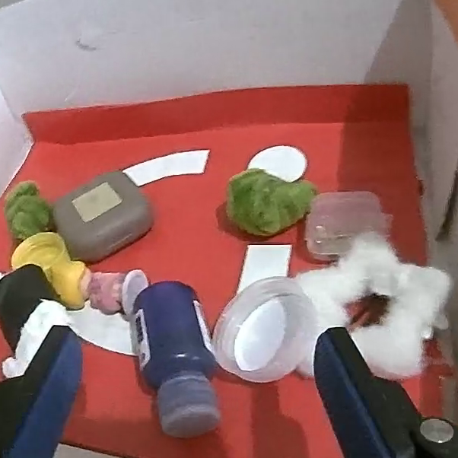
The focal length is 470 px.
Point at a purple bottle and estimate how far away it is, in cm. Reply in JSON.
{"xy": [166, 313], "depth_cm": 17.0}
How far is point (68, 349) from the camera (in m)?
0.106
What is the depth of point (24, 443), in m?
0.074
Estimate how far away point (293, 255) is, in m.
0.210
